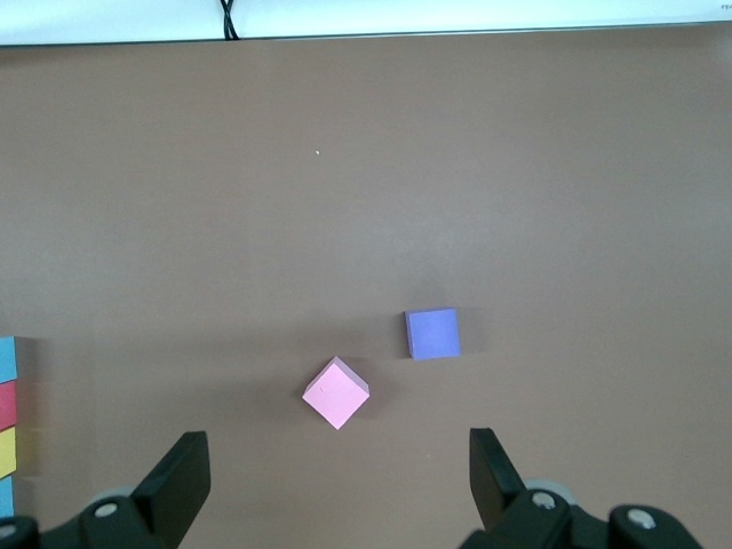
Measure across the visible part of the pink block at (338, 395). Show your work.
True size ≈ 6.4 cm
Edges: (318, 376), (355, 410)
Apparent size = sqrt((355 - 318)^2 + (410 - 376)^2) = 50 px
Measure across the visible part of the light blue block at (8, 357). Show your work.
True size ≈ 5.7 cm
Edges: (8, 337), (8, 380)
Apparent size = 380 - 337 = 43 px
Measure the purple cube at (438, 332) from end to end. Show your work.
True size ≈ 6.3 cm
Edges: (407, 336), (457, 331)
Apparent size = sqrt((457 - 407)^2 + (336 - 331)^2) = 50 px
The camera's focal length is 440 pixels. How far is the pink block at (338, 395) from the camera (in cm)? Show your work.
Distance = focal length * true size / apparent size = 440 * 6.4 / 50 = 56.3 cm
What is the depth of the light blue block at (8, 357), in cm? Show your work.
Distance = focal length * true size / apparent size = 440 * 5.7 / 43 = 58.3 cm
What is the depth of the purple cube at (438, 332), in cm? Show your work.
Distance = focal length * true size / apparent size = 440 * 6.3 / 50 = 55.4 cm
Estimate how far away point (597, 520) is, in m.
0.105
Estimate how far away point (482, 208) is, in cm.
62.2
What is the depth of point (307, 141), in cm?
61.7
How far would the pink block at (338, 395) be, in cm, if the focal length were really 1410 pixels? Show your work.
Distance = focal length * true size / apparent size = 1410 * 6.4 / 50 = 180.5 cm
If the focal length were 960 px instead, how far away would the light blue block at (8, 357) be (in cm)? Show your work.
Distance = focal length * true size / apparent size = 960 * 5.7 / 43 = 127.3 cm
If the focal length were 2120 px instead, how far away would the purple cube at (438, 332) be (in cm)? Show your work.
Distance = focal length * true size / apparent size = 2120 * 6.3 / 50 = 267.1 cm
